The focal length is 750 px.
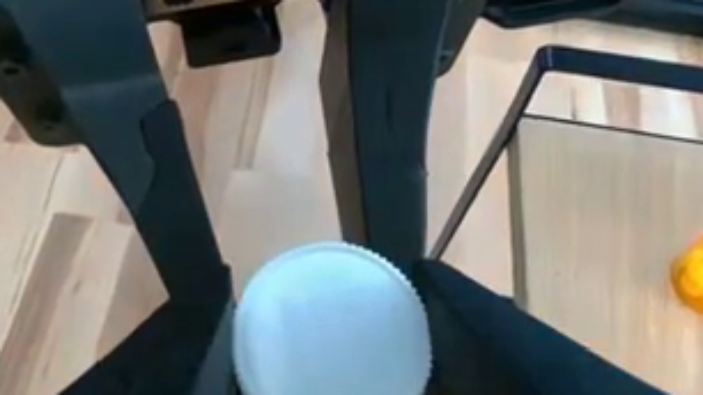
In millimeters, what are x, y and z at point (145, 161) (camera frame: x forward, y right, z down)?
(115, -33, -6)

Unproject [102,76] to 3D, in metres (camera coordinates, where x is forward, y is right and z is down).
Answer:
(0.113, -0.039, -0.019)

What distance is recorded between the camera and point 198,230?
0.118 meters

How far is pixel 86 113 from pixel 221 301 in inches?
1.68

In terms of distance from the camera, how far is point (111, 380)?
69mm

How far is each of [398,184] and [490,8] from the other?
59 millimetres

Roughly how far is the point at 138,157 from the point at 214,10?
0.043 m

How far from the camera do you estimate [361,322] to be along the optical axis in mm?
94

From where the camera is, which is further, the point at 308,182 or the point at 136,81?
the point at 308,182

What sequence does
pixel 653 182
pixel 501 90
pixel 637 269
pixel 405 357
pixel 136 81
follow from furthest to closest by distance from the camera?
pixel 501 90
pixel 653 182
pixel 637 269
pixel 136 81
pixel 405 357

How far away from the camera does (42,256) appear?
37.1cm

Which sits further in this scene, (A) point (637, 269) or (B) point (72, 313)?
(B) point (72, 313)

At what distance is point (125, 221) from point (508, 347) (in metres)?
0.340

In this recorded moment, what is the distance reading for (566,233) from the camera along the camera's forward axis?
9.88 inches

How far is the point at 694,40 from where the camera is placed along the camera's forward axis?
0.542 metres

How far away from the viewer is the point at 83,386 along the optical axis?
6.7 cm

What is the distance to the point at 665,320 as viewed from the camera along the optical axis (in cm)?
24.0

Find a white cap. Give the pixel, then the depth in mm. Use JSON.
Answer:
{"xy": [329, 343], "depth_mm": 92}
